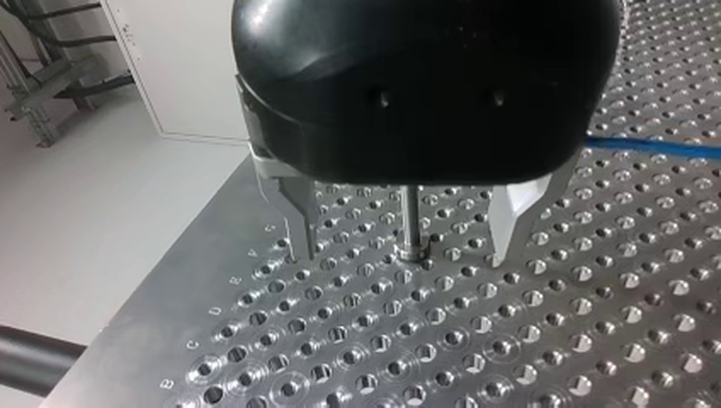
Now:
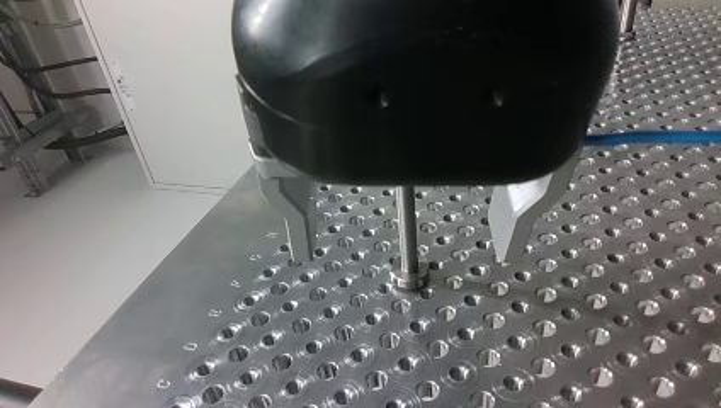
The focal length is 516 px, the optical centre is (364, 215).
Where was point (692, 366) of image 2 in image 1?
[663, 334]
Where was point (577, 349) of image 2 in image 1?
[561, 317]
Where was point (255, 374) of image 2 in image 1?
[274, 337]
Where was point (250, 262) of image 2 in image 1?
[265, 233]
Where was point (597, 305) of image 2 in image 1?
[583, 276]
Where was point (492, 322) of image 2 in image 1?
[485, 291]
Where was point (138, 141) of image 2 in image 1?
[146, 92]
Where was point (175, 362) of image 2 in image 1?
[202, 325]
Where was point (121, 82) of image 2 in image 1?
[127, 30]
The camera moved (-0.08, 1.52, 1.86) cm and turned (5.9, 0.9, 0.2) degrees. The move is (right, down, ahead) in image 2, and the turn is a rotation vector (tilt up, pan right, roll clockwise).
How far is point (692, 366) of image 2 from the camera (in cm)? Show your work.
Match in image 1: (663, 334)
Lens distortion: small
Without the rotation = (663, 334) rotated by (-5.9, -0.9, -0.2) degrees = (661, 389)
Shift in x = 661 - 692 = -31 px
Pixels from centre = 661 - 364 = 297 px
Depth = (focal length * move right - pixels from centre * move ahead) / shift = (516 * (-0.08) - 297 * 1.86) / (-31) = (-41.28 - 552.42) / (-31) = -593.7 / (-31) = 19.2 cm
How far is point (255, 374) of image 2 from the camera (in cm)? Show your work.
Match in image 1: (274, 337)
Lens distortion: small
Without the rotation = (274, 337) rotated by (-5.9, -0.9, -0.2) degrees = (263, 396)
Shift in y = 396 - 374 = 22 px
Pixels from centre = 396 - 215 = 181 px
Depth = (focal length * move down - pixels from centre * move ahead) / shift = (516 * 1.52 - 181 * 1.86) / 22 = (784.32 - 336.66) / 22 = 447.66 / 22 = 20.3 cm
